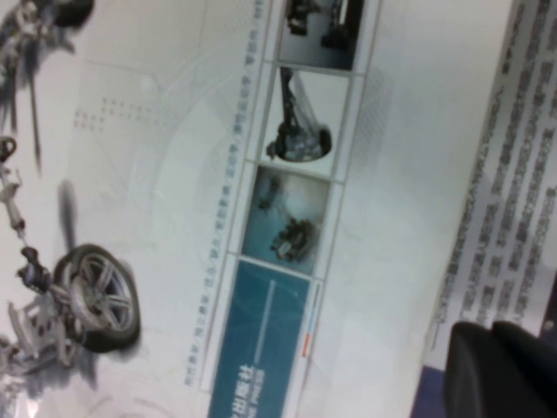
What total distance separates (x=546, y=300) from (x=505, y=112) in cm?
5.1

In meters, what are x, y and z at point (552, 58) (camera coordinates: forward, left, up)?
(0.136, -0.071, 0.041)

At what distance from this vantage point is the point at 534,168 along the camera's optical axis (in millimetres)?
140

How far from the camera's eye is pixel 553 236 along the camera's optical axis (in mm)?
140

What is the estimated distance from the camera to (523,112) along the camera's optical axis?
5.48 inches

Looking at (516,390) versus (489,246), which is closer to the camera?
(516,390)

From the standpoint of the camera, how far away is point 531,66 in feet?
0.45

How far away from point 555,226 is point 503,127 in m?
0.03

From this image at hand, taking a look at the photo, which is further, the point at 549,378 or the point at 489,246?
the point at 489,246

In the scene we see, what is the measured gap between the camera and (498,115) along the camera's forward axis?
0.462 ft

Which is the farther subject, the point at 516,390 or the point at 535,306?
the point at 535,306

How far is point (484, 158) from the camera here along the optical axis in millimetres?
143

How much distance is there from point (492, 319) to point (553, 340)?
0.02 meters

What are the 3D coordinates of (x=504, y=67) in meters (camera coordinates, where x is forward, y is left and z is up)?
(0.139, -0.059, 0.040)

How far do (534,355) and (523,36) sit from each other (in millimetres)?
83

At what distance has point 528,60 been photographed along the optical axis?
0.14 metres

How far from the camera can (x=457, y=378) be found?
4.35 inches

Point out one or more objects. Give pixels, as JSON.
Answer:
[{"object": "cover", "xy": [173, 173]}]
